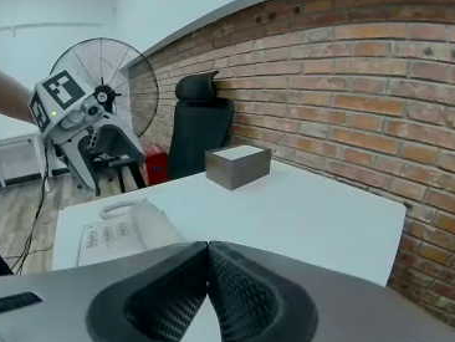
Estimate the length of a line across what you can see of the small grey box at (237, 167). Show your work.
True span ≈ 22.9 cm
Edge pixels: (205, 167), (269, 167)
Span in pixels = 269 - 205 = 64 px
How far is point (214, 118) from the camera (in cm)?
96.1
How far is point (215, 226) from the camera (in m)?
0.414
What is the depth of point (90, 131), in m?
0.286
